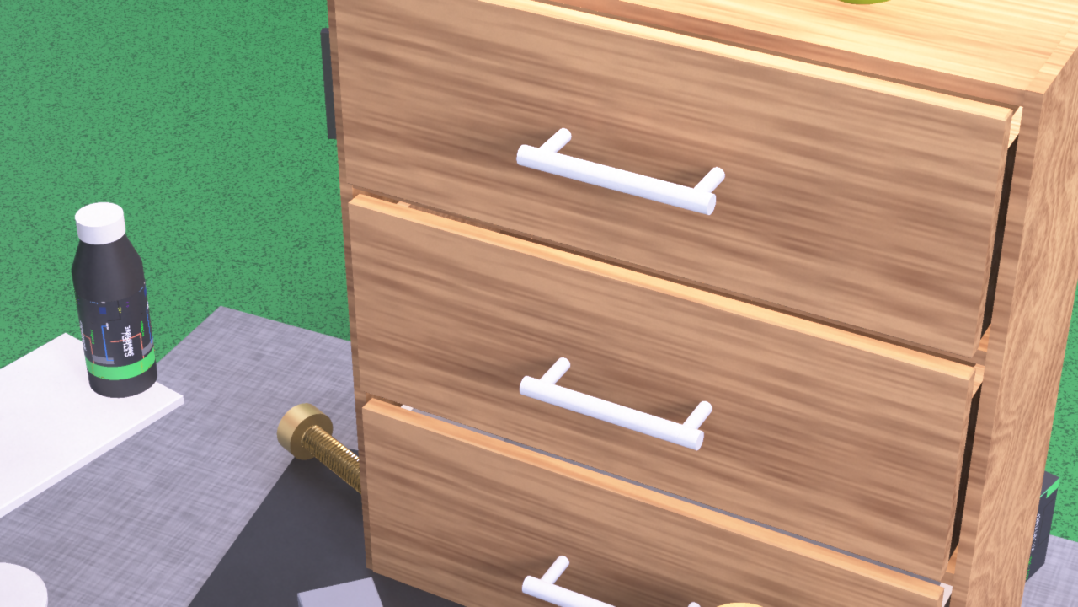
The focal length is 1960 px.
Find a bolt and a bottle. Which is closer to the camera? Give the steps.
Bolt: pixel (317, 442), depth ≈ 142.0 cm
Bottle: pixel (112, 304), depth ≈ 126.1 cm
Comparison: 126.1 < 142.0
Answer: bottle
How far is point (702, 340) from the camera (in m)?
1.085
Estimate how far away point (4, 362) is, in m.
2.712
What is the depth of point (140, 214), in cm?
304.3
